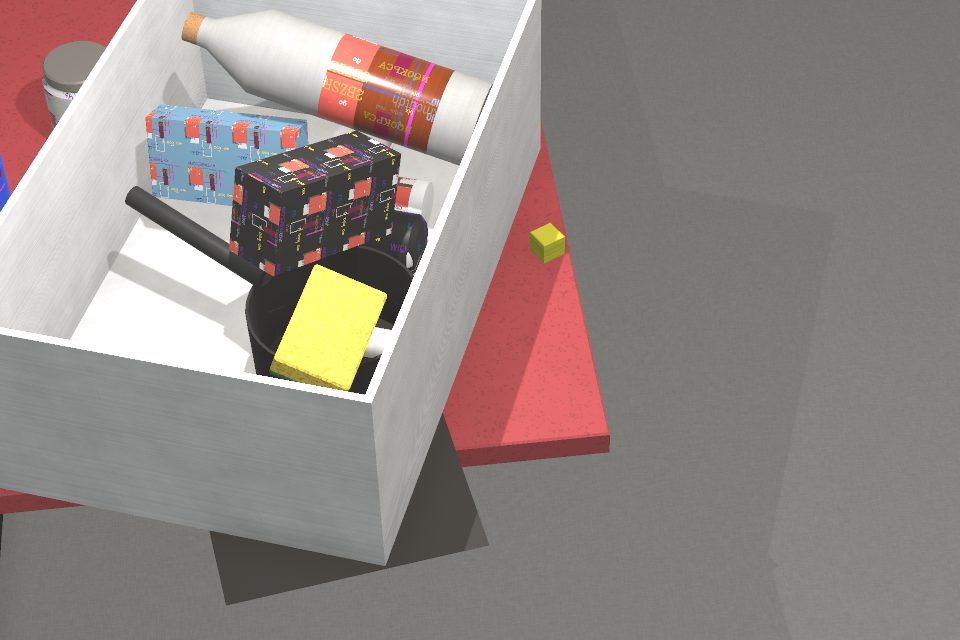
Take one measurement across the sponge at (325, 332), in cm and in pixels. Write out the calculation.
True span: about 7.3 cm
Opposite edges: (291, 318), (365, 349)
Span in pixels = sqrt((365 - 291)^2 + (349 - 318)^2) = 80 px
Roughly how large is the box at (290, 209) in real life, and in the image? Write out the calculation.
True span: about 17.5 cm
Opposite edges: (231, 228), (397, 177)
Span in pixels = sqrt((397 - 231)^2 + (228 - 177)^2) = 174 px
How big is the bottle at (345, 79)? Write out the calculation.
True span: about 31.3 cm
Opposite edges: (184, 24), (476, 124)
Span in pixels = sqrt((476 - 184)^2 + (124 - 24)^2) = 309 px
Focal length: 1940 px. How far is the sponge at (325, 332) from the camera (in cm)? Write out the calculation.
Distance = focal length * true span / span in pixels = 1940 * 7.3 / 80 = 177.0 cm
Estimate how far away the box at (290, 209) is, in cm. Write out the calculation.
Distance = focal length * true span / span in pixels = 1940 * 17.5 / 174 = 195.1 cm
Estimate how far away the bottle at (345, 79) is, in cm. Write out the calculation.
Distance = focal length * true span / span in pixels = 1940 * 31.3 / 309 = 196.5 cm
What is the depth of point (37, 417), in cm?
174.2
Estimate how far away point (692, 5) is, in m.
3.707
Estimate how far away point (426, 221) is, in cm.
207.3
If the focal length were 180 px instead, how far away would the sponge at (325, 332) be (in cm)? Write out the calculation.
Distance = focal length * true span / span in pixels = 180 * 7.3 / 80 = 16.4 cm
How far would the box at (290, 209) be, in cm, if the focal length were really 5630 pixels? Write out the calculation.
Distance = focal length * true span / span in pixels = 5630 * 17.5 / 174 = 566.2 cm
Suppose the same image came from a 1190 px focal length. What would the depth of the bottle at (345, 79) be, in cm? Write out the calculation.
Distance = focal length * true span / span in pixels = 1190 * 31.3 / 309 = 120.5 cm
